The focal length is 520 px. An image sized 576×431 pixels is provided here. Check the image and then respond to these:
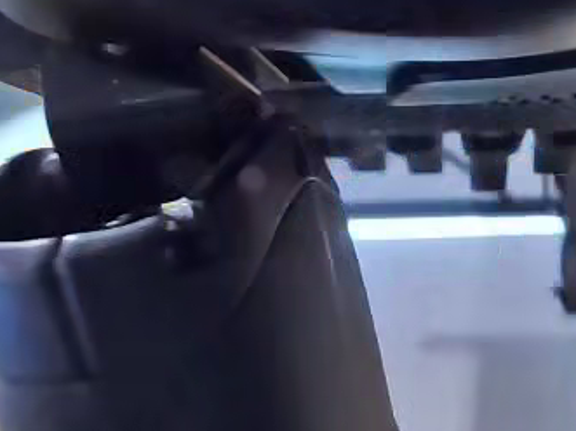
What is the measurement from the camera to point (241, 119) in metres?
0.066

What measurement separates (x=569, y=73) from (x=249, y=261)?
46mm

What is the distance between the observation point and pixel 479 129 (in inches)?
3.30

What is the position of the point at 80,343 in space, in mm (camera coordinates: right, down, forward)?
(-20, 13, 58)

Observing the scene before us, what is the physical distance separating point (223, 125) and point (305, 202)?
14 mm

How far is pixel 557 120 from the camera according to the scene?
7.8cm

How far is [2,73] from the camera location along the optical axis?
0.251 feet

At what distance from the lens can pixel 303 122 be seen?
82mm

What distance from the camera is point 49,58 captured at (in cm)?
6.9

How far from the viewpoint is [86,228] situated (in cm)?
7.1

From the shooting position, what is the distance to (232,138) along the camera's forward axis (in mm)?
66

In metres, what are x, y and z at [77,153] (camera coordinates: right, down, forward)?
(-0.024, -0.007, 0.069)

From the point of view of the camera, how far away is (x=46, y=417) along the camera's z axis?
62mm

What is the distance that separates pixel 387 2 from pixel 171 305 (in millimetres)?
38

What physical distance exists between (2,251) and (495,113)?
64mm

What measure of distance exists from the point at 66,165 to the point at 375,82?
0.039 m

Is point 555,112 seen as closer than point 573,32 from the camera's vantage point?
No

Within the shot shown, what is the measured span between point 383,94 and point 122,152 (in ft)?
0.110

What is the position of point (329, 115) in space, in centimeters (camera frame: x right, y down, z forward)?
(0.7, -1.6, 8.2)
